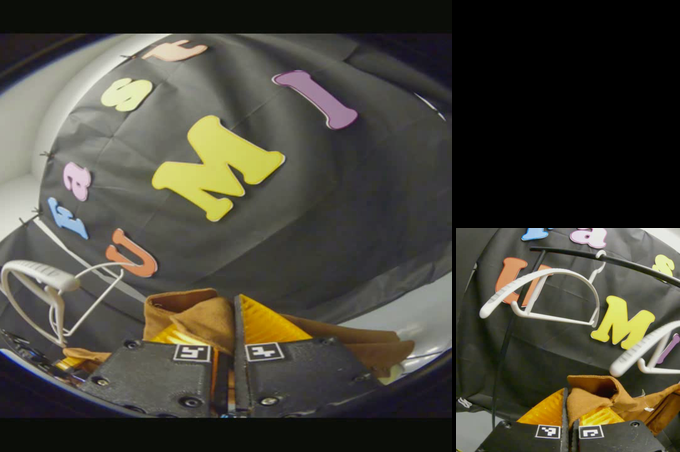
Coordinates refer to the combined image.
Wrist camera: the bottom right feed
<question>The spot at pixel (474,308) is how far from the camera?</question>
<answer>about 596 mm</answer>
<question>I'd like the distance from the camera to the spot at pixel (544,345).</question>
<answer>about 670 mm</answer>
<question>Can you tell if the spot at pixel (621,264) is closer to the camera than the spot at pixel (466,313)? Write 1 for yes and 0 for no.</question>
<answer>1</answer>
